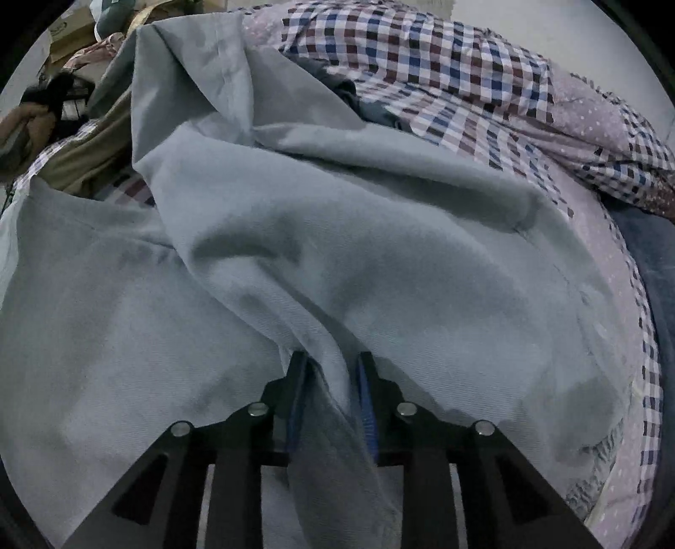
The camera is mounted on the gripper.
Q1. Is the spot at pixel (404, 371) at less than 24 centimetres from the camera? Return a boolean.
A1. True

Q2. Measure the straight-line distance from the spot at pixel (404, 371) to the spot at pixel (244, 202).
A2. My estimate is 11.3 centimetres.

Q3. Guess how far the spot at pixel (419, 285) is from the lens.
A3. Approximately 12.1 centimetres.

